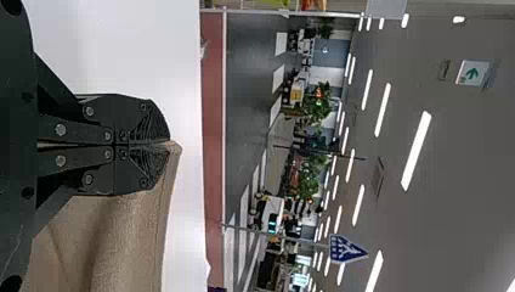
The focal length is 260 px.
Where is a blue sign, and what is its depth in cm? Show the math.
Location: (347, 252)
Endpoints: (329, 249), (362, 249)
Span in the image = 362 - 329 = 33 px
Real span ≈ 43.3 cm
Depth = focal length * real span / span in the image = 260 * 43.3 / 33 = 341.2 cm
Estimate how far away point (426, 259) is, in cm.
333.1
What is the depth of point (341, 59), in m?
12.257
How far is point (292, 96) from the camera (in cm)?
865.8
